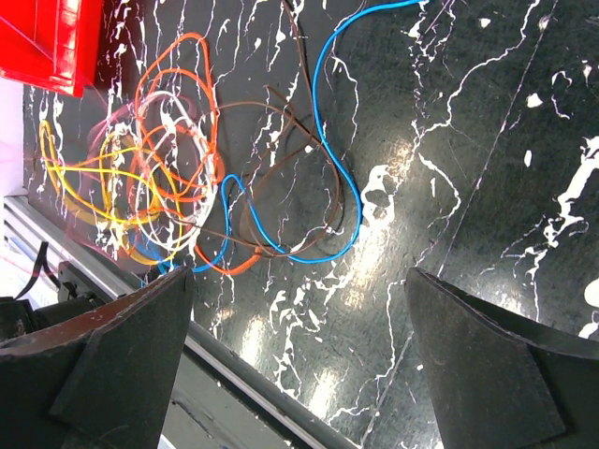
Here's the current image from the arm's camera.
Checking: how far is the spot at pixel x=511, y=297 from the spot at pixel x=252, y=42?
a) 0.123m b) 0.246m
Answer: b
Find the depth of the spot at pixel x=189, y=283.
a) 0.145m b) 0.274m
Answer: a
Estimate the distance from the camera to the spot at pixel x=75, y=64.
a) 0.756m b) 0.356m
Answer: b
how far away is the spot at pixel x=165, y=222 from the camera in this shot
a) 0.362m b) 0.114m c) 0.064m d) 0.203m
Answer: a
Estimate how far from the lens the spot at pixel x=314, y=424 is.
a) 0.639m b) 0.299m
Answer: b
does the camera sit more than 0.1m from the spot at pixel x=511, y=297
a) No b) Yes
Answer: b
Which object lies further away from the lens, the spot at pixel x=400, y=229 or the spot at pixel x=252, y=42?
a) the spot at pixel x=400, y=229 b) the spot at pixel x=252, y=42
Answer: b
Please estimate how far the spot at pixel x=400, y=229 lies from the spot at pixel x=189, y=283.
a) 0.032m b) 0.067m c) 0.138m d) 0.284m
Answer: c
